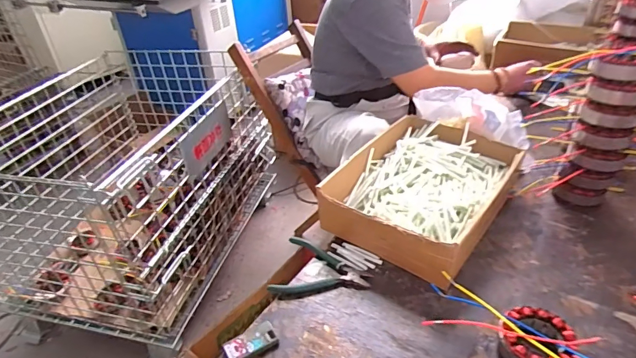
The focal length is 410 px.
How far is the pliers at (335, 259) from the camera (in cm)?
63.6
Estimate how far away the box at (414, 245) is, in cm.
73.4
